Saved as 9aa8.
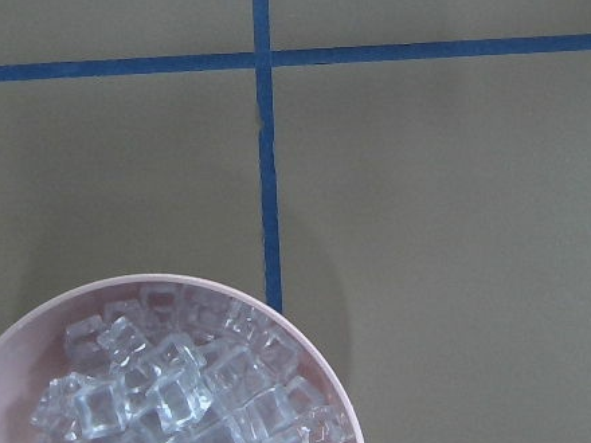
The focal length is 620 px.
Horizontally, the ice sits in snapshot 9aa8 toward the left.
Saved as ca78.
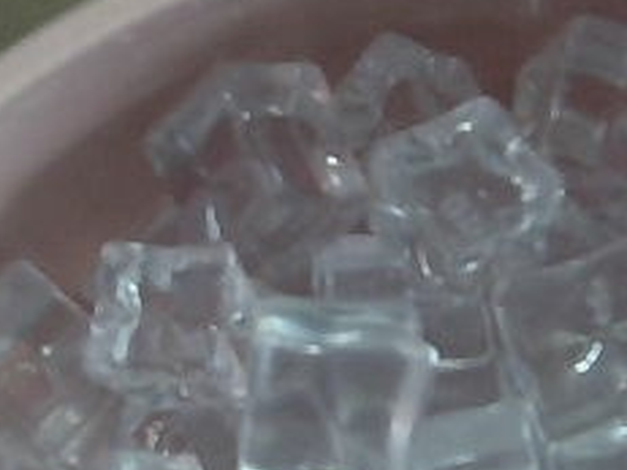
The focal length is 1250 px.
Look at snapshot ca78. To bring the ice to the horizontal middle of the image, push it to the left.
